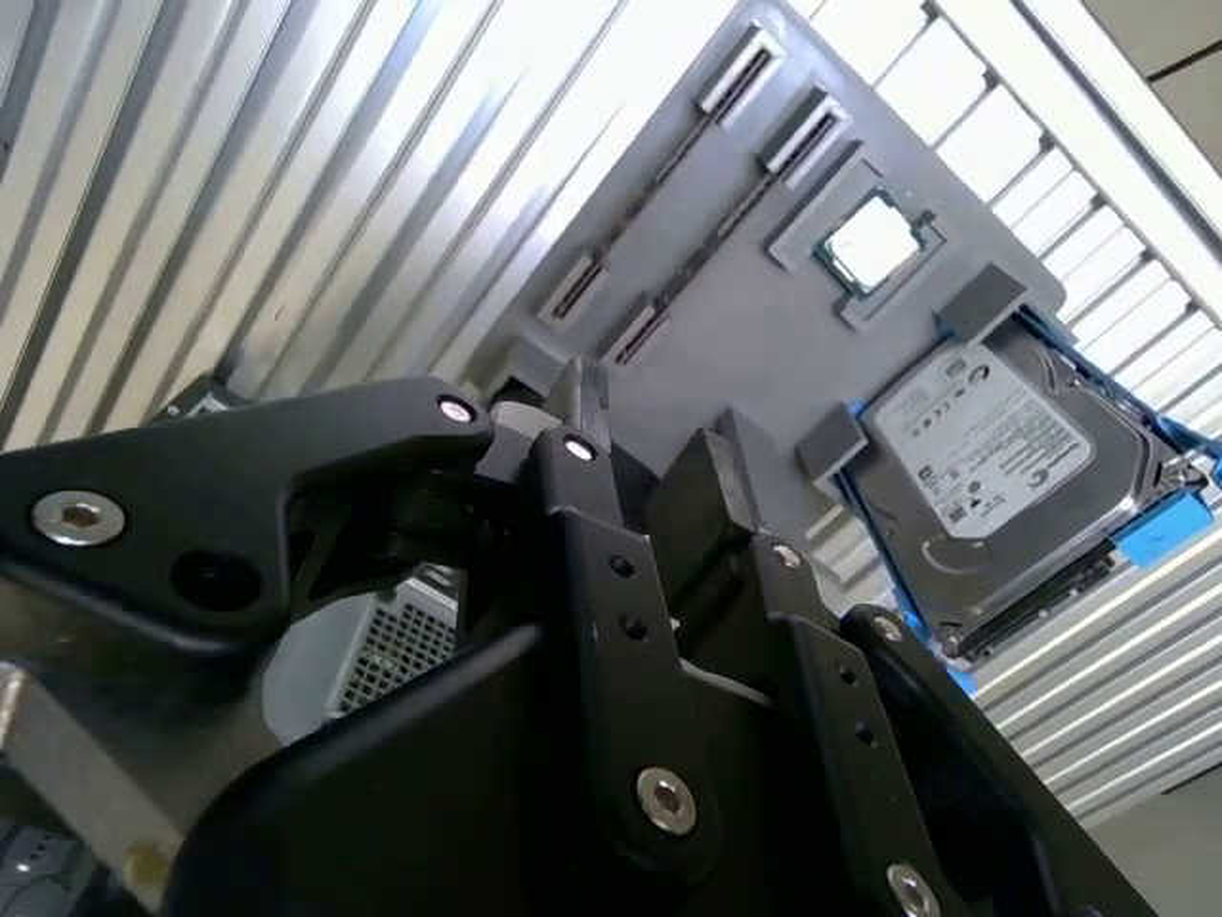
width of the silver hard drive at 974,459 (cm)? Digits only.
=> 10.1
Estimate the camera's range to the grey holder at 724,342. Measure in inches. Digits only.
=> 14.5
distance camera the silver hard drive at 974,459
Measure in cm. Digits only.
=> 30.3
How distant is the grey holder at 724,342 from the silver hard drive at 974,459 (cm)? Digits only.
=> 12.5
